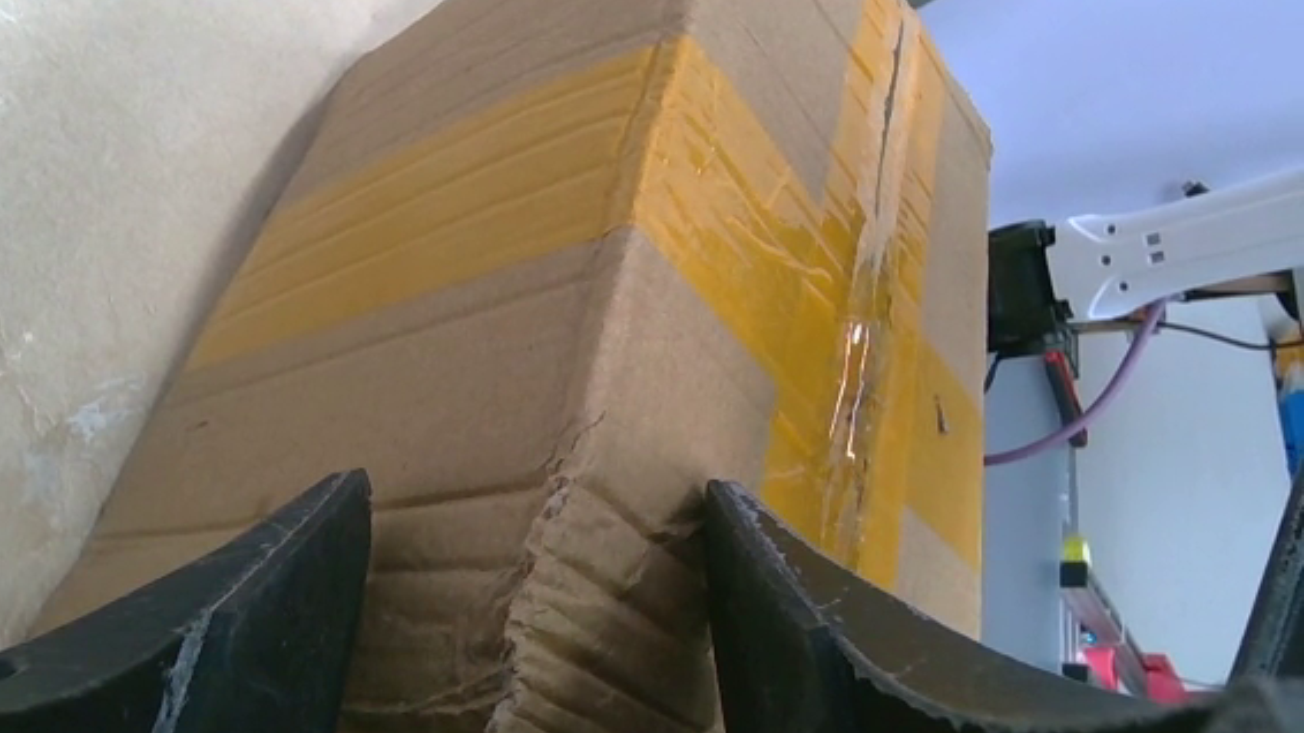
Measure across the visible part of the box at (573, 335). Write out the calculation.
Actual span ≈ 22.8 cm
Endpoints: (314, 140), (973, 635)
Span in the image = √((973 - 314)² + (635 - 140)²) = 824 px
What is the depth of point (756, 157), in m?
0.18
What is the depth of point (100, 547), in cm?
22.7
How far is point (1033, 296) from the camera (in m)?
0.58
